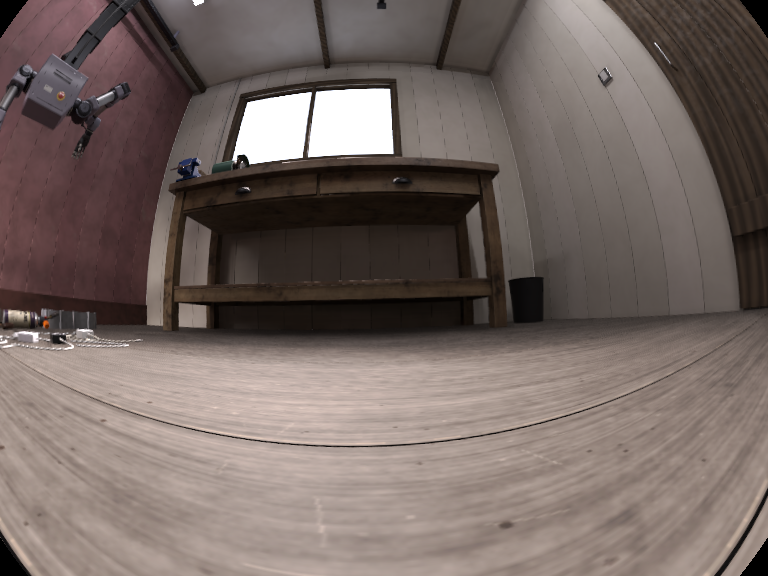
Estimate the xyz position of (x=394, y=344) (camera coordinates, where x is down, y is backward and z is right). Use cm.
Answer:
(15.4, -74.2, 2.9)

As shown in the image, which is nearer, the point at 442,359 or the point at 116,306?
the point at 442,359

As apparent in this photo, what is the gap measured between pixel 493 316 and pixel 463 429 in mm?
1209

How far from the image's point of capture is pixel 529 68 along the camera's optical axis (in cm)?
145.7

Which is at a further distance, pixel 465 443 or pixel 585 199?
pixel 585 199

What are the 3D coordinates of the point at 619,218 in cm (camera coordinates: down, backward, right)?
(-35.1, -100.4, 118.8)

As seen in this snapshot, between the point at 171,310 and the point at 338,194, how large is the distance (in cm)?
110.7

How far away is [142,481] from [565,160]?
2.031 metres

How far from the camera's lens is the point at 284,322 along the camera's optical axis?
5.902 feet

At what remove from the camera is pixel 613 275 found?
1086 millimetres

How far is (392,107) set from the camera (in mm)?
2005

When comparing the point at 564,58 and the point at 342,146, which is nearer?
the point at 564,58

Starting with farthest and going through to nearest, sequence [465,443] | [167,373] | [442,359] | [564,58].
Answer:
[564,58]
[442,359]
[167,373]
[465,443]

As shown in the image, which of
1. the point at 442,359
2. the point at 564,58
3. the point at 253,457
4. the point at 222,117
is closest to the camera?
the point at 253,457

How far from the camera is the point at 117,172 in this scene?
4.183ft

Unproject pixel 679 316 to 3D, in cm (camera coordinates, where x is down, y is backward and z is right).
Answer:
(10.9, -61.3, 113.0)

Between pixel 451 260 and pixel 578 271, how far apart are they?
0.873m

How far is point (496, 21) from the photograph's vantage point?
1447 millimetres

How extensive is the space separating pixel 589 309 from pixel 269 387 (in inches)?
65.32

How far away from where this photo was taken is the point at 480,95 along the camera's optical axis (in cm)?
208.3

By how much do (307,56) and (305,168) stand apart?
178.4 cm

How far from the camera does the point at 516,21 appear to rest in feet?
4.456

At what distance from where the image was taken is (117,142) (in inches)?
46.84
